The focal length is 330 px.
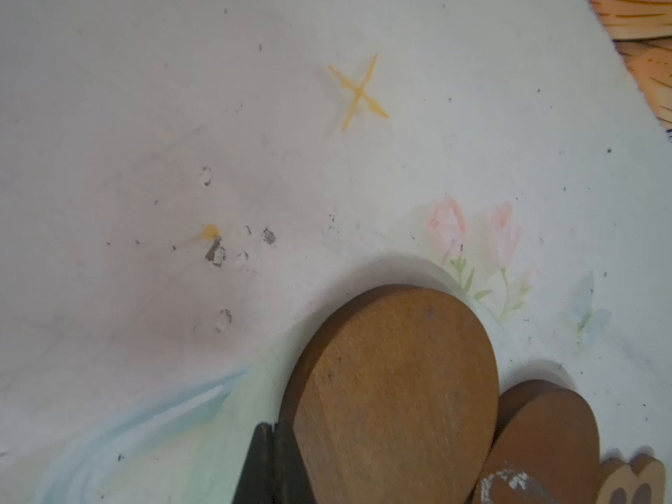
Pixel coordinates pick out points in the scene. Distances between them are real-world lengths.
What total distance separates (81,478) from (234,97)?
12.2cm

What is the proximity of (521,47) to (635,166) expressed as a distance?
0.123 m

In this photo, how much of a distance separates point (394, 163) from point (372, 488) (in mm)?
123

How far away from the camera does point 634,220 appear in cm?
24.9

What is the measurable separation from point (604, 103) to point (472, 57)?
0.350ft

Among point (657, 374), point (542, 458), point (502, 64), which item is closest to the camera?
point (502, 64)

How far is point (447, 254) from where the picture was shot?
0.163m

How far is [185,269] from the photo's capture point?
99mm

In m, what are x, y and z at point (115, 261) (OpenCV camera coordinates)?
(-0.067, 0.003, 0.088)

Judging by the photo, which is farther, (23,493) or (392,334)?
(392,334)

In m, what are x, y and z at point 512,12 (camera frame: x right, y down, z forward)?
(0.080, -0.104, 0.173)

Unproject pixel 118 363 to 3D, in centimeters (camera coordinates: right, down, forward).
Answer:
(-6.7, 3.3, 9.0)

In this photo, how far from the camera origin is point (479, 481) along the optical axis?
0.555 feet

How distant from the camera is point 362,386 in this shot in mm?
128

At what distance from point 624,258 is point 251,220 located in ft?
0.813

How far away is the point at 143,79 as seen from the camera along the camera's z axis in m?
0.089

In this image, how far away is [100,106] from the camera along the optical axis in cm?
8.3

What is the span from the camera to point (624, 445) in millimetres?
268

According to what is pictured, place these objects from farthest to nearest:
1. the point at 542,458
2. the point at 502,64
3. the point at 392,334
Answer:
1. the point at 542,458
2. the point at 502,64
3. the point at 392,334

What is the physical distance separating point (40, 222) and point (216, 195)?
50 millimetres

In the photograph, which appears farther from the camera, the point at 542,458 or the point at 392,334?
the point at 542,458

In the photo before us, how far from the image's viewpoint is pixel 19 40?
7.2cm

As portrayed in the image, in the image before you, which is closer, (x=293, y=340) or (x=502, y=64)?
(x=293, y=340)
